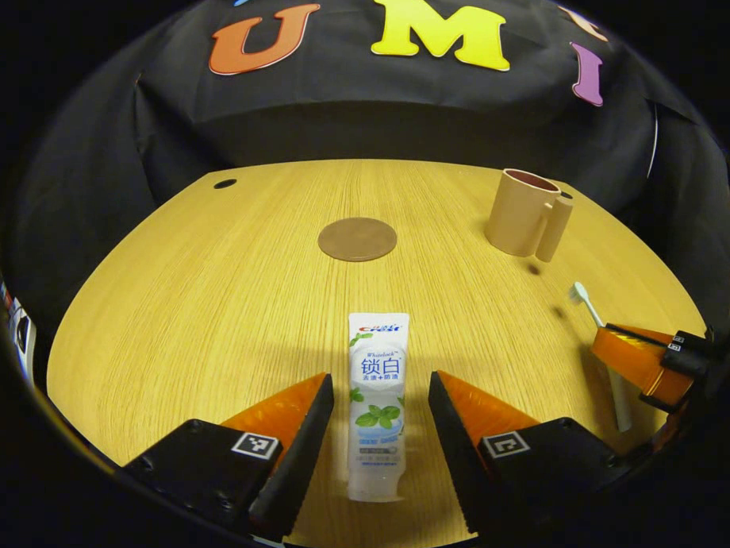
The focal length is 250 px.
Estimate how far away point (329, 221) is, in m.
0.339
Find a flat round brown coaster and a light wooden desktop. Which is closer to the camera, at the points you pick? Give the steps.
Flat round brown coaster: at (356, 238), depth ~ 30.5 cm
Light wooden desktop: at (213, 302), depth ~ 21.3 cm
Compare the depths: 21.3 < 30.5
Closer: light wooden desktop
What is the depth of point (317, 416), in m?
0.103
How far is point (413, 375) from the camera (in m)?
0.173
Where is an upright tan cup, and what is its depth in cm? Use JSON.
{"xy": [520, 222], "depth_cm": 25.4}
